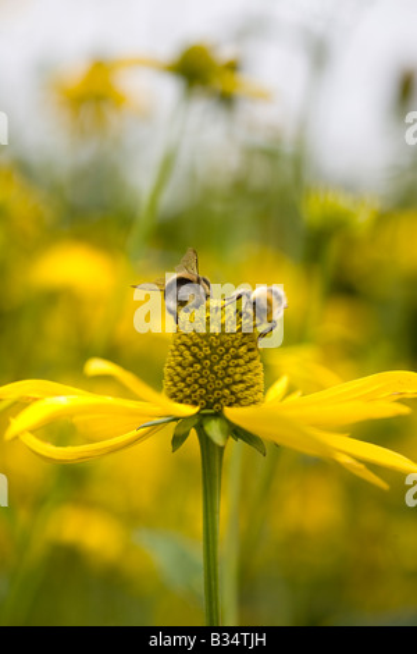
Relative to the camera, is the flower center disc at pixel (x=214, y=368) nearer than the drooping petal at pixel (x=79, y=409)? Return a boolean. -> false
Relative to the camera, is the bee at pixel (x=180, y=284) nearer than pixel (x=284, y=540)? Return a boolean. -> true
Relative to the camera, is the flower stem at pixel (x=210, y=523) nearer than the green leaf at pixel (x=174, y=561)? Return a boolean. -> true
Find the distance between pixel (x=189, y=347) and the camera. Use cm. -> roughly 32.2 cm
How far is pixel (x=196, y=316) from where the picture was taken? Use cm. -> roughly 32.4 cm
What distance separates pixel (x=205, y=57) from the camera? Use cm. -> roughly 50.3 cm
